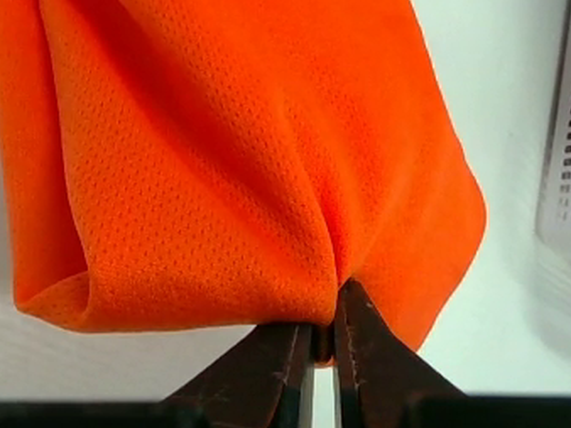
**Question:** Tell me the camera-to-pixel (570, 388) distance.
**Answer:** 22.0 inches

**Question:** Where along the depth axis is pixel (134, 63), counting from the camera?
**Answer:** 5.2 inches

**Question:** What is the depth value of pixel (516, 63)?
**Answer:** 18.0 inches

